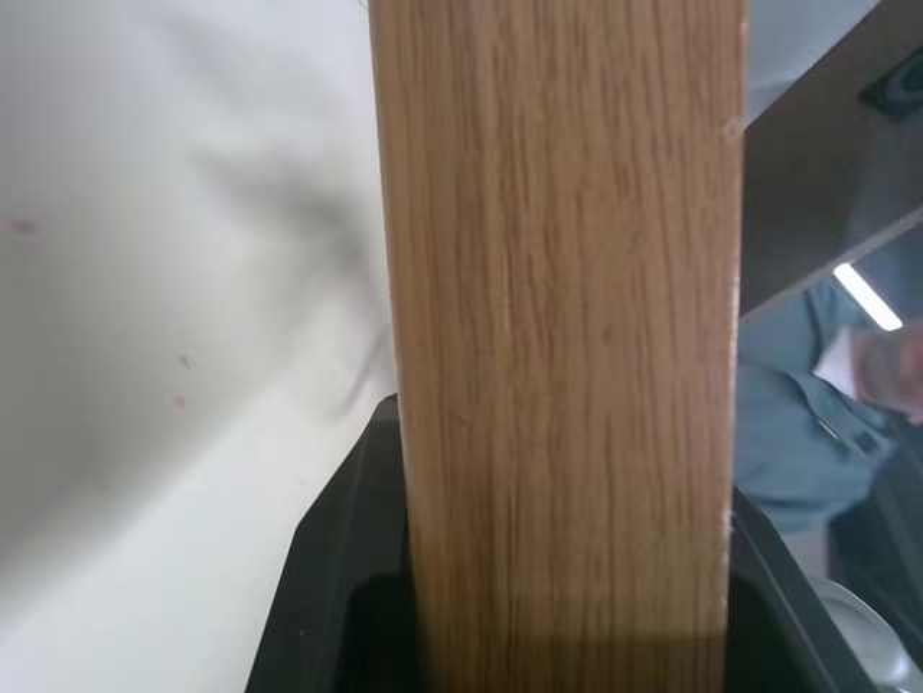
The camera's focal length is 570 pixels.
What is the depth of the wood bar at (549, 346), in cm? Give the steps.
Physical size ≈ 3.1 cm
Edges: (397, 346), (733, 346)
Size in pixels = 733 - 397 = 336 px
Distance = focal length × physical size / size in pixels = 570 × 3.1 / 336 = 5.3 cm
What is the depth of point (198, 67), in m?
0.25
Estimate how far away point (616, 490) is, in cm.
5.3
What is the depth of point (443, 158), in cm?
5.1
